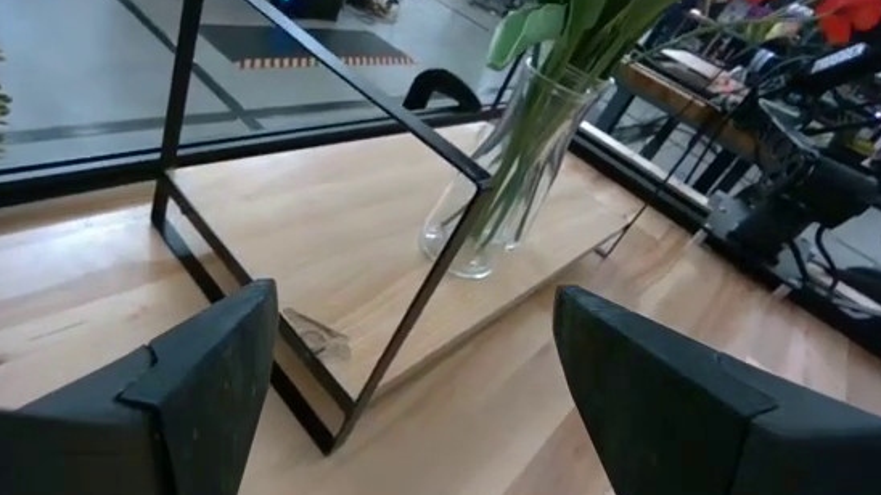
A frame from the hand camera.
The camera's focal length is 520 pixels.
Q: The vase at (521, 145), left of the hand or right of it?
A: I'm going with right.
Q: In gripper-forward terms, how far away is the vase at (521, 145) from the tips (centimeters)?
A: Roughly 22.8 cm ahead of the tips.
